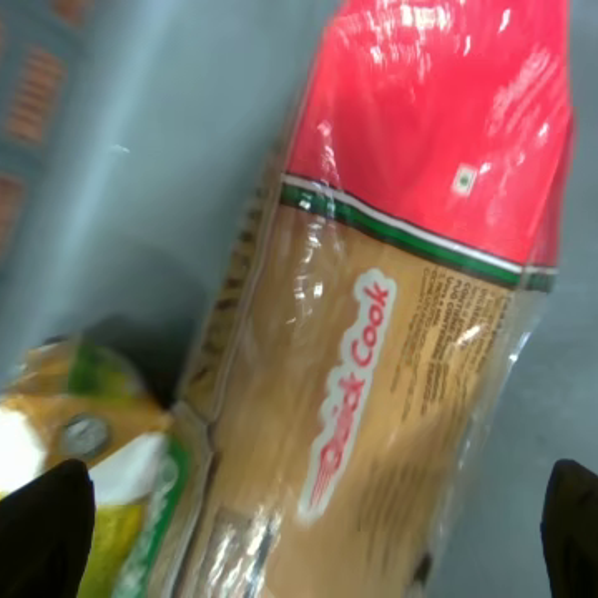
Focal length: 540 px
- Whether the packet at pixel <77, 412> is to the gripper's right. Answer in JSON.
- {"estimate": false}
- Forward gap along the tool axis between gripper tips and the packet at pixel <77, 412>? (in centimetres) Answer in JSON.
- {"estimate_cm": 2.9}
